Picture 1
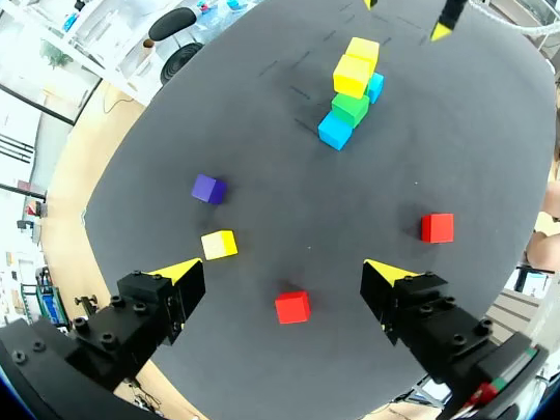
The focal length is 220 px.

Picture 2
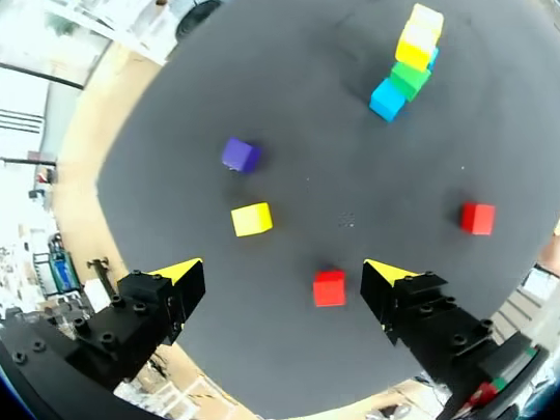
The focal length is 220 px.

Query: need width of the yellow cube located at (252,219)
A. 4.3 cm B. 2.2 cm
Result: A.
